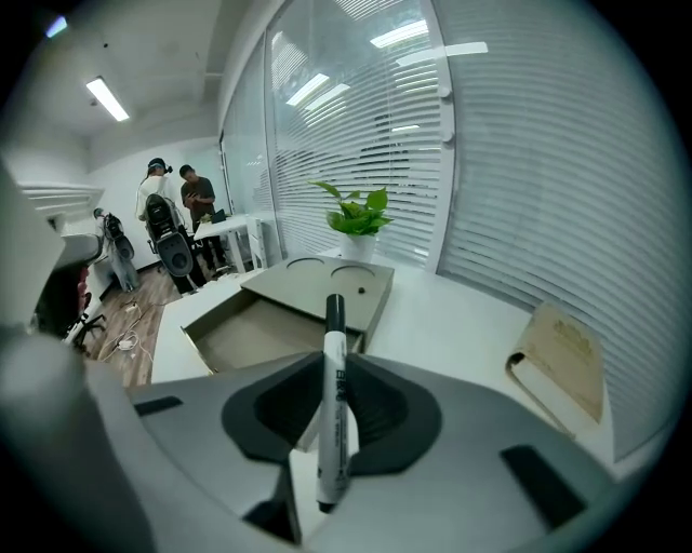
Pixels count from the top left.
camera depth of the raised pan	not in view
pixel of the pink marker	no pink marker visible
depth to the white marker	0.09 m
